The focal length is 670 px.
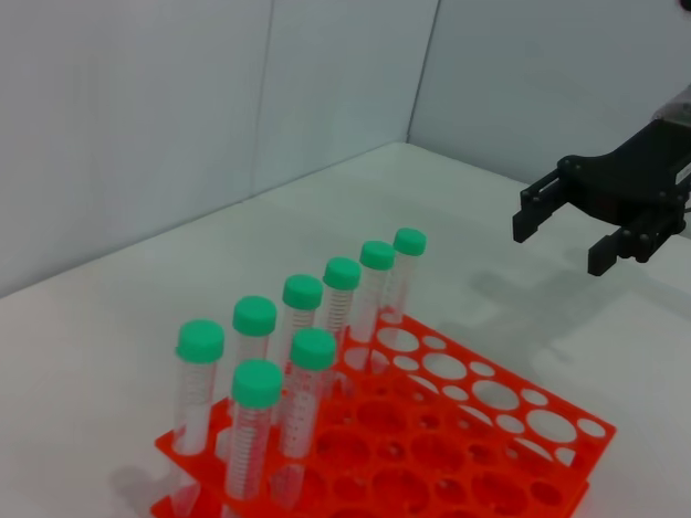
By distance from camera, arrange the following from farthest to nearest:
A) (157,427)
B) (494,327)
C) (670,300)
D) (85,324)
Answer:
(670,300) → (494,327) → (85,324) → (157,427)

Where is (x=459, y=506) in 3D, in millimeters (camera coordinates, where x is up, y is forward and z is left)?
(-114, 313, -52)

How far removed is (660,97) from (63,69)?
69.3 centimetres

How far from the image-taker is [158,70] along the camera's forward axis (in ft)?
1.70

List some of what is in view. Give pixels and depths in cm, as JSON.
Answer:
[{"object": "rack", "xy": [514, 458], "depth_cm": 36.2}]

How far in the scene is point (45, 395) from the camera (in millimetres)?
387

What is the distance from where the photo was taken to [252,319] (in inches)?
11.56

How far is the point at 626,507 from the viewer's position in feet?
1.31

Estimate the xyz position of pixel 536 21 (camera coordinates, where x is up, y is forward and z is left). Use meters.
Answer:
(0.309, 0.884, -0.248)

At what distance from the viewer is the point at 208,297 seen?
509mm

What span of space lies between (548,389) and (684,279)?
321 millimetres

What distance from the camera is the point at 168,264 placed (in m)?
0.54

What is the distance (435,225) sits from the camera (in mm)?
724

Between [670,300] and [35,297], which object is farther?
[670,300]

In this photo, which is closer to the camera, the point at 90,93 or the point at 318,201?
the point at 90,93

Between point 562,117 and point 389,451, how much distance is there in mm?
676

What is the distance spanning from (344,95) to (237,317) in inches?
21.07

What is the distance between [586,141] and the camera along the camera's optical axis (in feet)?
2.93
